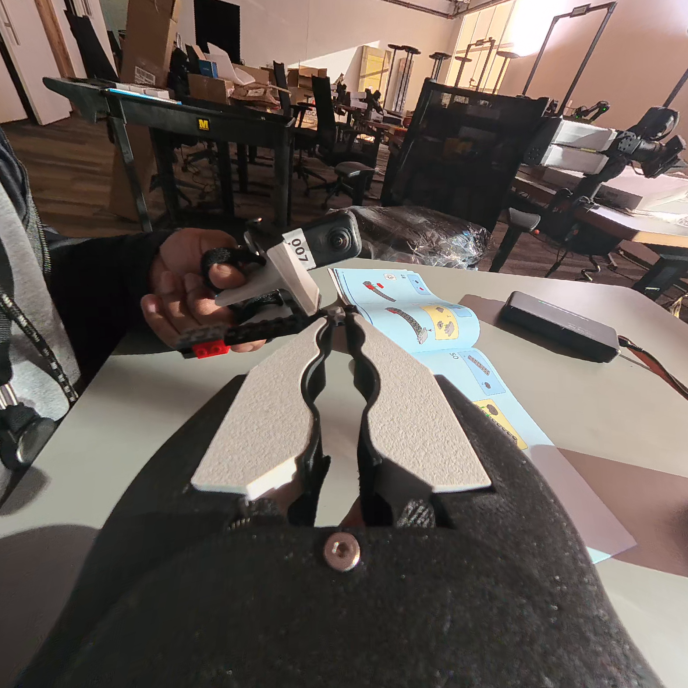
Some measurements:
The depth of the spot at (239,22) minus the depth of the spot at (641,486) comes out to 257 centimetres.
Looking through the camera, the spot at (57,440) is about 19 centimetres away.
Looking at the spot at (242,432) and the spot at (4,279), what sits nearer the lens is the spot at (242,432).
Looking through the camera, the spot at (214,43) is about 285 centimetres away.
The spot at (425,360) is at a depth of 30 centimetres.
